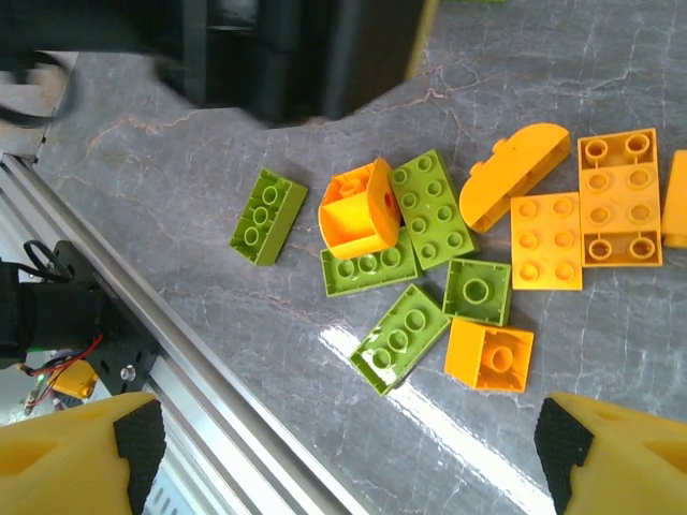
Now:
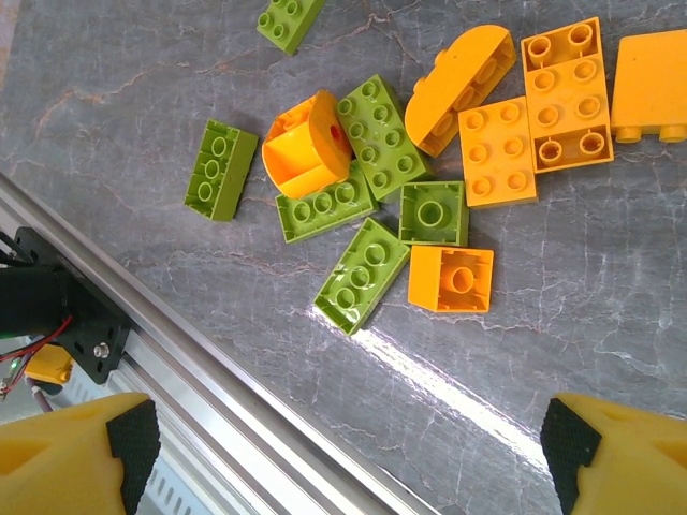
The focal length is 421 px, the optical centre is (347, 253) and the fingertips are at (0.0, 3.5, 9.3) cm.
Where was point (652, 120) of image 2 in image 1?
out of view
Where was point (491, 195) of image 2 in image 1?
[537, 282]
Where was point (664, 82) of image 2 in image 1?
out of view
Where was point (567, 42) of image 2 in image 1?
[623, 148]
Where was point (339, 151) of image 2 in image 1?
[390, 219]
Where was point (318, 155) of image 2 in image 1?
[373, 224]
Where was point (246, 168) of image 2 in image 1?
[293, 217]
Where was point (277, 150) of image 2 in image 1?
[333, 214]
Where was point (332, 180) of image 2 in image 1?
[382, 247]
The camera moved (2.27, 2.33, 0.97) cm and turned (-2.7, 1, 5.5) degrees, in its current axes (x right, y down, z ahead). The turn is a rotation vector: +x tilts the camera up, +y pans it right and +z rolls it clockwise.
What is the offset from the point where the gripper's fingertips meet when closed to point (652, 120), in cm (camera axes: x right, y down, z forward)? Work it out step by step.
In image 1: out of view, so can't triangulate
Depth by eye ≈ 17.3 cm
Right of the camera ≈ 12.7 cm
Down from the camera ≈ -5.6 cm
From the fingertips = (right, down, depth) - fingertips = (12.7, -5.6, 17.3) - (0.0, 3.5, 9.3) = (12.7, -9.1, 8.0) cm
Is that point where the fingertips would close? no
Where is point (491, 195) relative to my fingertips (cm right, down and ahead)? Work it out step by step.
In image 1: (537, 282)
Lens distortion: small
With the camera's turn undone = (537, 282) rotated by (2.7, -1, -5.5) degrees = (529, 244)
Shift in y = 244 - 195 = 49 px
Pixels from centre = 244 - 253 = -9 px
Depth = (focal length × move down - pixels from centre × move ahead) / shift = (421 × 2.33 - (-9) × 0.97) / 49 = (980.93 - (-8.73)) / 49 = 989.66 / 49 = 20.2 cm
Right of the camera = (x - centre x) × depth / focal length = (491 - 347) × 20.2 / 421 = 6.9 cm
Down from the camera = (y - centre y) × depth / focal length = (195 - 253) × 20.2 / 421 = -2.8 cm
From the fingertips = (right, down, depth) - fingertips = (6.9, -2.8, 20.2) - (0.0, 3.5, 9.3) = (6.9, -6.3, 10.9) cm
Is that point where the fingertips would close? no
